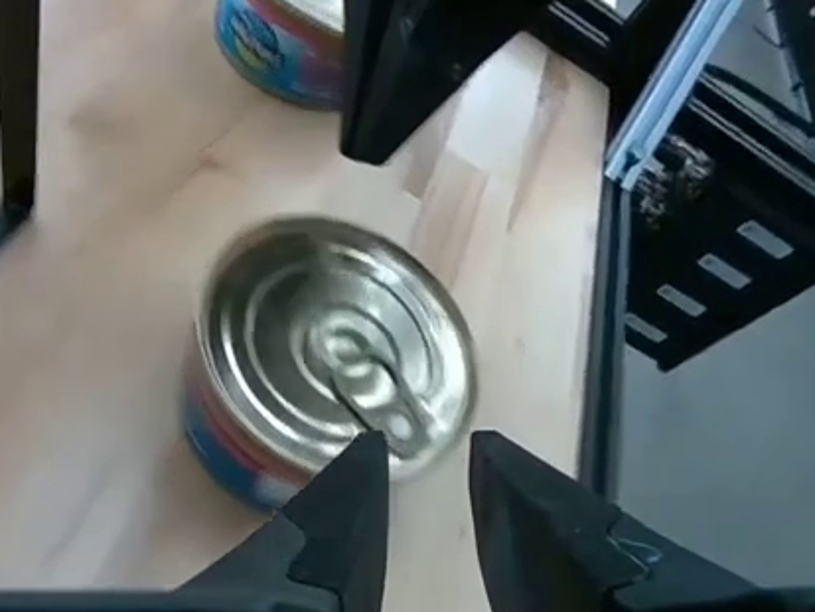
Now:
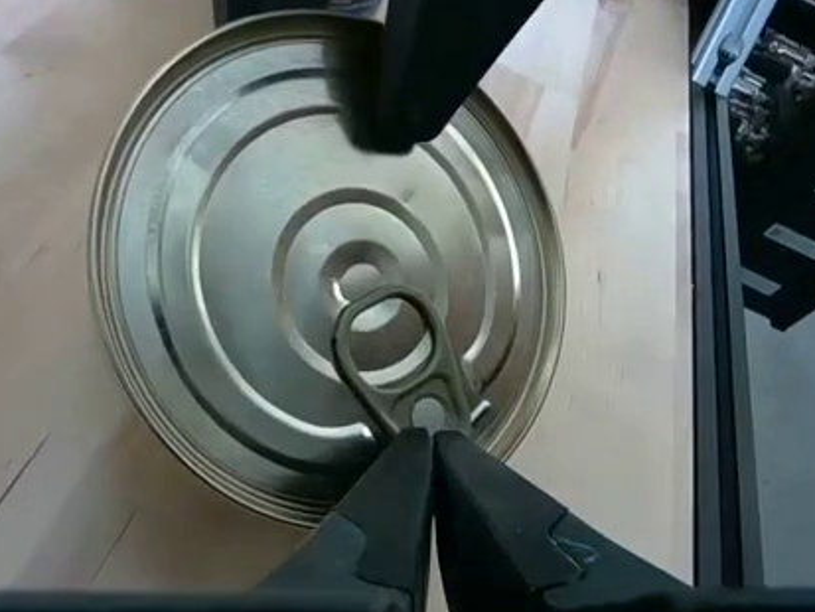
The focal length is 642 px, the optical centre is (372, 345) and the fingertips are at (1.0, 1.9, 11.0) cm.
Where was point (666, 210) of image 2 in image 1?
[573, 286]
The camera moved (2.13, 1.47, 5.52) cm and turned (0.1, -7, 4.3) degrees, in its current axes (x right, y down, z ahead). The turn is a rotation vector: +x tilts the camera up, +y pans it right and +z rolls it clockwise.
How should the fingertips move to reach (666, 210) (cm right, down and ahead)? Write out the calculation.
Match in image 1: (573, 286)
Lens distortion: small
With the camera's turn undone = (573, 286) rotated by (-0.1, 7, -4.3) degrees = (658, 266)
Parallax in y = 266 - 210 = 56 px
Pixels from centre = 266 - 345 = -79 px
Depth = (focal length * move down - pixels from centre * move ahead) / parallax = (642 * 1.47 - (-79) * 5.52) / 56 = (943.74 - (-436.08)) / 56 = 1379.82 / 56 = 24.6 cm
Right of the camera = (x - centre x) * depth / focal length = (666 - 372) * 24.6 / 642 = 11.3 cm
Down from the camera = (y - centre y) * depth / focal length = (210 - 345) * 24.6 / 642 = -5.2 cm
From the fingertips = (right, down, depth) - fingertips = (11.3, -5.2, 24.6) - (1.0, 1.9, 11.0) = (10.3, -7.1, 13.6) cm
Between the fingers? no
